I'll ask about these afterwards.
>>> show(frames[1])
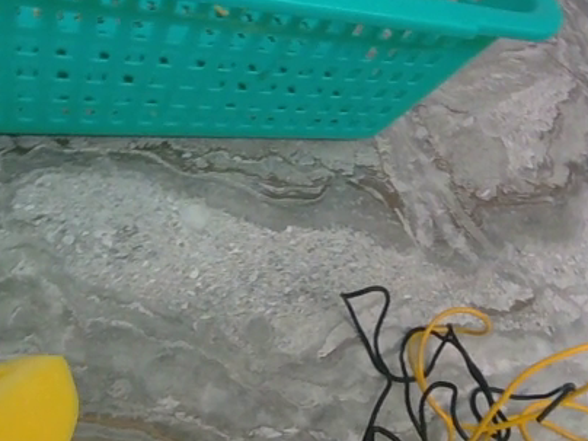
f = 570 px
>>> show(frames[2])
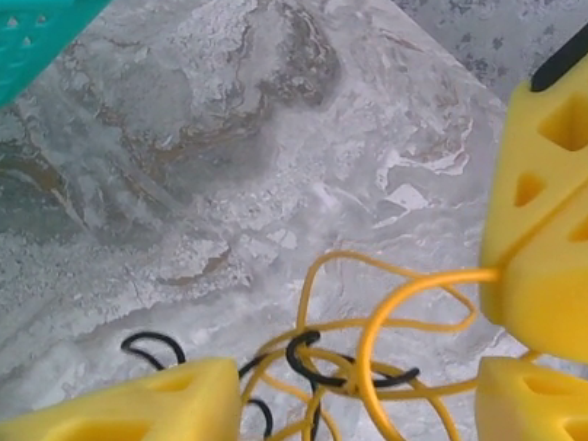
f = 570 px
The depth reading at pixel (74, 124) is 0.266 m.
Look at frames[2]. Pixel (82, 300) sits 0.226 m from the camera.
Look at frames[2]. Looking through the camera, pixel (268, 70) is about 0.362 m away.
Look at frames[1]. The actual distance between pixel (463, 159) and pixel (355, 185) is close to 0.079 m.
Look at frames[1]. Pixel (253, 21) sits 0.183 m from the camera.
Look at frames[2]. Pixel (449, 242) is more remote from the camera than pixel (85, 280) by 0.135 m.
